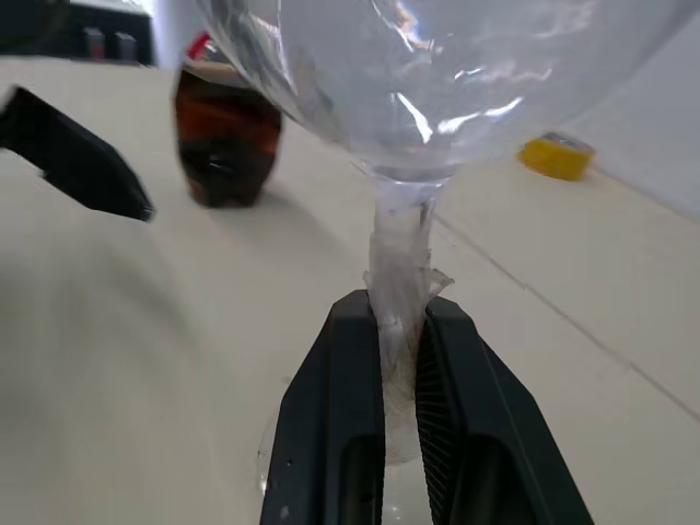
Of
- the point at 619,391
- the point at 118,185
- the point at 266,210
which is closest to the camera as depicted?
the point at 118,185

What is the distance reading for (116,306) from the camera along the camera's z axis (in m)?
0.23

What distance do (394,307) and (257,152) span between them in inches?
9.68

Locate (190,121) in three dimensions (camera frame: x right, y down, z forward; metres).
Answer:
(-0.103, -0.096, 0.285)

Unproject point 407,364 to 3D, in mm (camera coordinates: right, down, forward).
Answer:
(12, 19, 82)

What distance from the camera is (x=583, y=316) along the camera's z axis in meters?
0.31

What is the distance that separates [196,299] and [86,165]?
9.2 centimetres

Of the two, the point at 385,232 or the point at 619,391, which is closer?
the point at 385,232

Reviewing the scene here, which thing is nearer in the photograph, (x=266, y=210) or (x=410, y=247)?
(x=410, y=247)

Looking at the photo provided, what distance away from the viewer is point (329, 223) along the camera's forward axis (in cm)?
34.5

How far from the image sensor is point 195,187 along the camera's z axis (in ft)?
1.03

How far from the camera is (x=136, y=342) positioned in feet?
0.69

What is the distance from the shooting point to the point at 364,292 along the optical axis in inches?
3.52

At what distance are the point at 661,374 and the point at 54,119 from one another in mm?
364

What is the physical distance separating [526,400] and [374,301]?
0.03m

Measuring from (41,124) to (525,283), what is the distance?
12.49 inches

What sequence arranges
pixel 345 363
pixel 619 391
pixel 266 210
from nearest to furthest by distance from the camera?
pixel 345 363 → pixel 619 391 → pixel 266 210

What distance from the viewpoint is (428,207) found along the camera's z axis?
0.08m

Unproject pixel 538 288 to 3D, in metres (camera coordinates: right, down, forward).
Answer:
(0.150, 0.018, 0.333)

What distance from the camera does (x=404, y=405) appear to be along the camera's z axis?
0.09 meters

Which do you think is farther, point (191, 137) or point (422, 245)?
point (191, 137)

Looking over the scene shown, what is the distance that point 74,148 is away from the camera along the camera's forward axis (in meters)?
0.18
